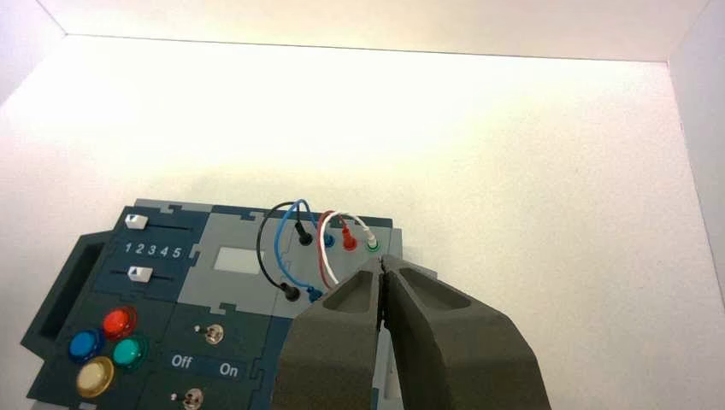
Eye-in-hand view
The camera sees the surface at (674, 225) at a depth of 405 millimeters.
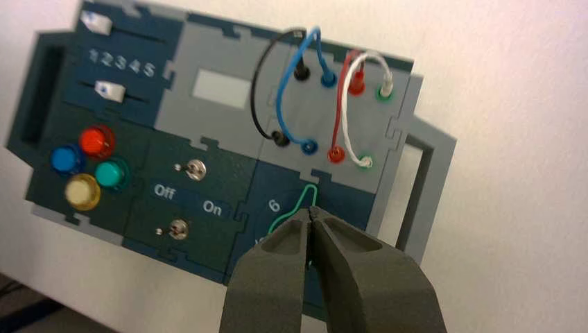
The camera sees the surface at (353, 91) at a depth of 229 millimeters.
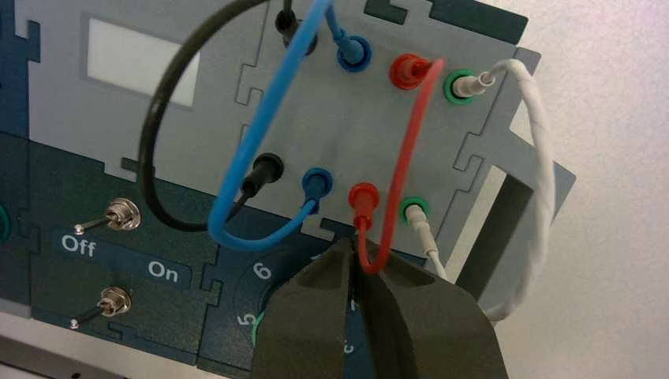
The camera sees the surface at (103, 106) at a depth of 149 millimeters.
